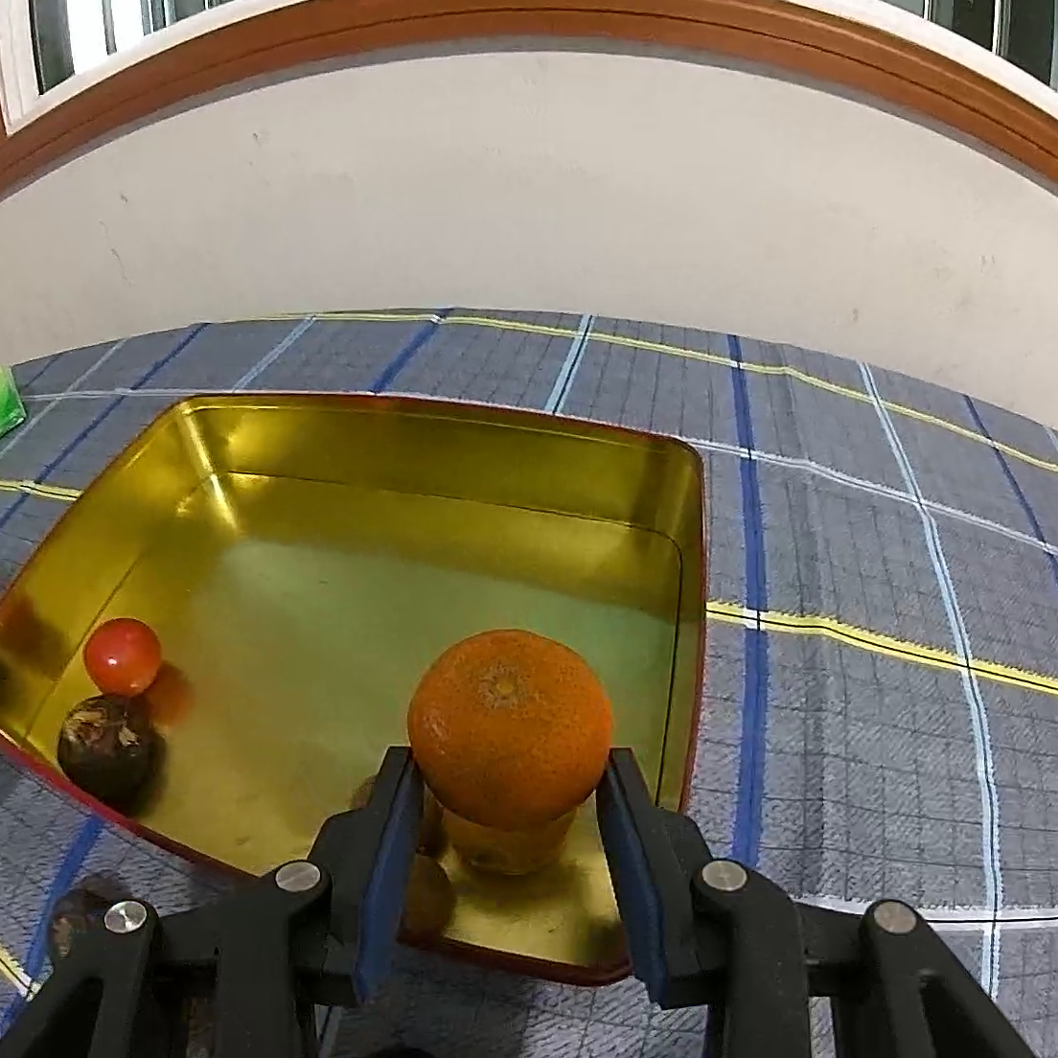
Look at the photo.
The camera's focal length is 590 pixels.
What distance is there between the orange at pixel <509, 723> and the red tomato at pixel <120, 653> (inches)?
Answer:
6.0
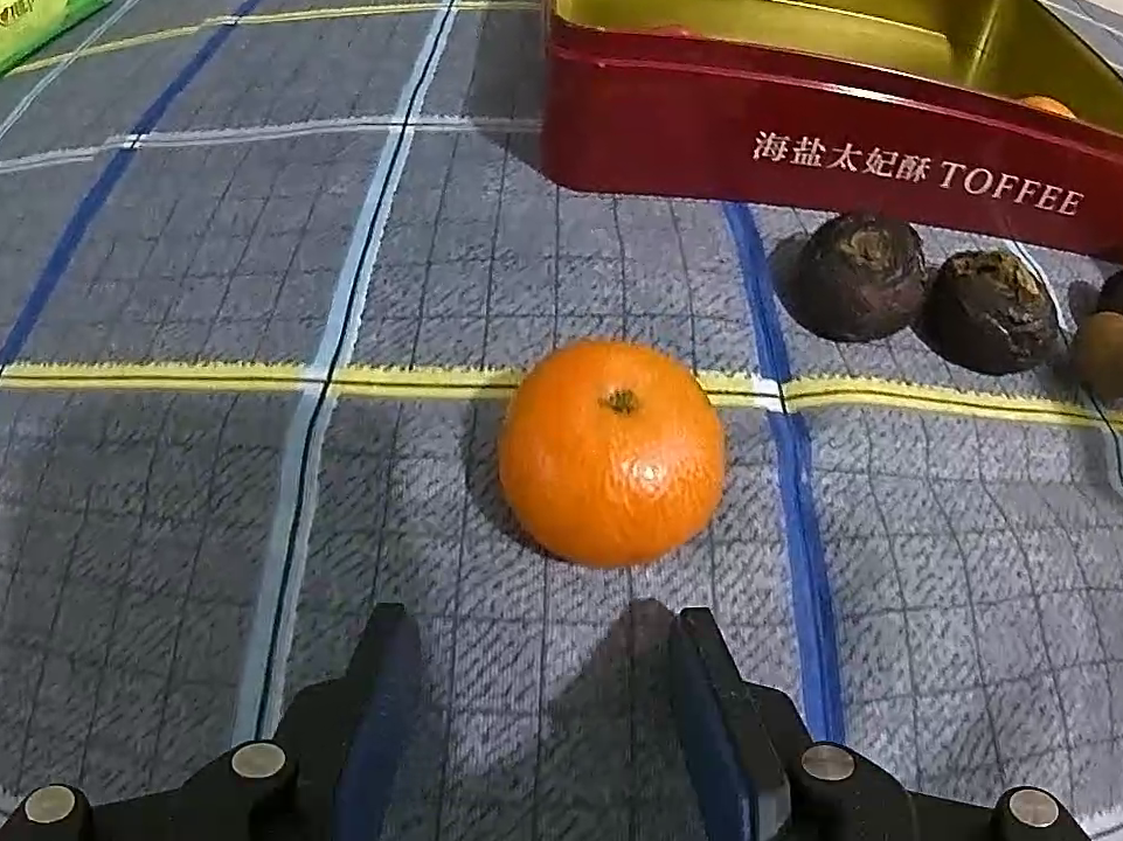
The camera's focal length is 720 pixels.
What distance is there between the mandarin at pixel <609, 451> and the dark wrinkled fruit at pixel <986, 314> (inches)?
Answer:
4.4
